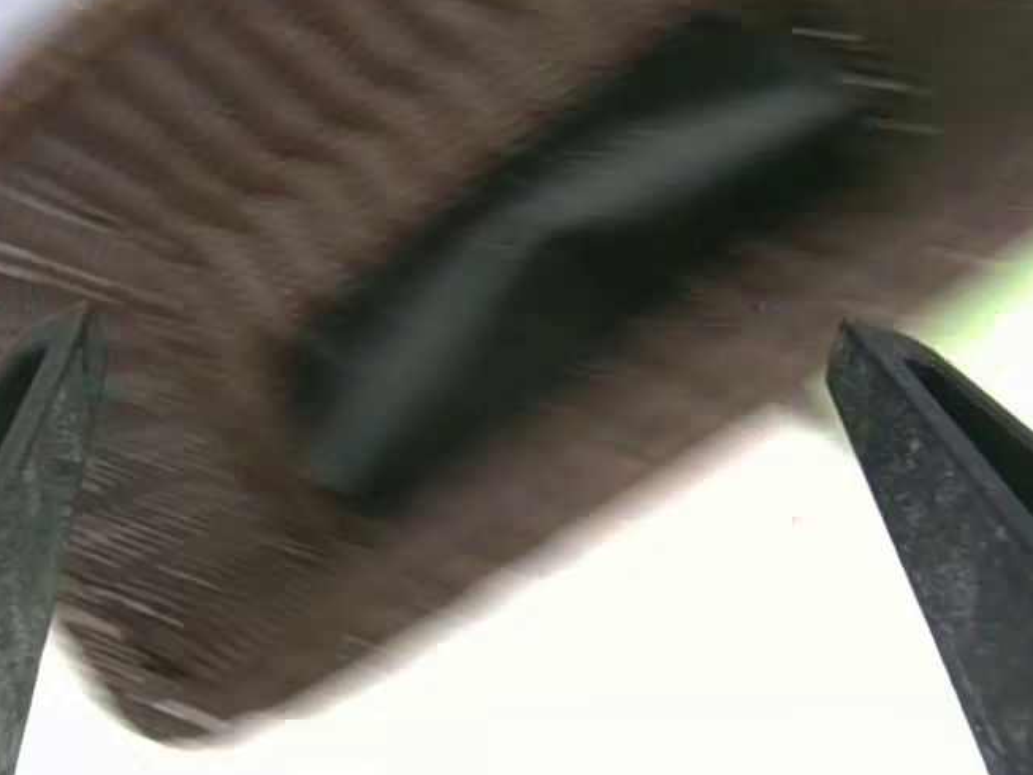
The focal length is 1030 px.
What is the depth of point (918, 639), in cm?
29.4
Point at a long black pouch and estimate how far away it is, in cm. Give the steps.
Pixel: (561, 251)
Edge pixels: (496, 164), (621, 338)
Apparent size = sqrt((621 - 496)^2 + (338 - 164)^2) = 214 px
Real size ≈ 6.8 cm
Distance from the camera = focal length * real size / apparent size = 1030 * 6.8 / 214 = 32.7 cm
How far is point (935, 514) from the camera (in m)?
0.10
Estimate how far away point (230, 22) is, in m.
0.31
